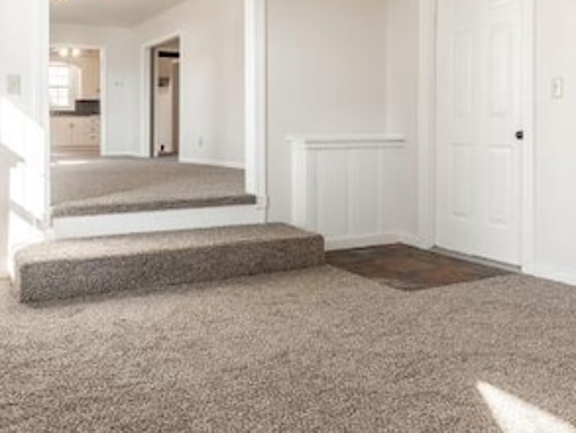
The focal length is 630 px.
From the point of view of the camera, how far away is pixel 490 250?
4078 millimetres

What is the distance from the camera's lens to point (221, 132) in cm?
792

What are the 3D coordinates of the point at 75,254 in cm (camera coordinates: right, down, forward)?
(-109, 18, 339)

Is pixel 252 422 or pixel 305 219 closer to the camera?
pixel 252 422

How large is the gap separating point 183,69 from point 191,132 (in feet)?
2.96

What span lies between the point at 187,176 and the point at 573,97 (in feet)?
12.4

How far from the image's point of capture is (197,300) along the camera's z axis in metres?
3.28

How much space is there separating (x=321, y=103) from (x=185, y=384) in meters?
2.80

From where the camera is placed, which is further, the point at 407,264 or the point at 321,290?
the point at 407,264

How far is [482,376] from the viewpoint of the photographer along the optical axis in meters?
2.23

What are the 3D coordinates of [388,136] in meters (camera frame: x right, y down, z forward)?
(0.77, -0.61, 4.71)

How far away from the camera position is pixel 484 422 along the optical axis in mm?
1887

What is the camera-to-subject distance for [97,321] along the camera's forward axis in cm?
295

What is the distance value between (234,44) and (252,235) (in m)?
4.07

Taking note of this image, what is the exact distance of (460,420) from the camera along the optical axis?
6.25 feet

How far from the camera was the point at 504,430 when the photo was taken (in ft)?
6.03

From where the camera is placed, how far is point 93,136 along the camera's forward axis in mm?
13696

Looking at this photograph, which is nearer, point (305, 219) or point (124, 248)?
point (124, 248)

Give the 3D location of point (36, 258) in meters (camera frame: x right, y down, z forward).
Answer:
(-1.24, 0.19, 3.27)

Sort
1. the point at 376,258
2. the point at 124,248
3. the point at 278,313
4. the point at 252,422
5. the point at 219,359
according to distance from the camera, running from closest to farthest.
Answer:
the point at 252,422
the point at 219,359
the point at 278,313
the point at 124,248
the point at 376,258

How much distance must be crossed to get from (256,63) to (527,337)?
258 centimetres

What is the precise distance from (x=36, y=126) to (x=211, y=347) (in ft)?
6.15

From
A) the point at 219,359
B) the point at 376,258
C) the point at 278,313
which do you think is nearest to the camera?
the point at 219,359
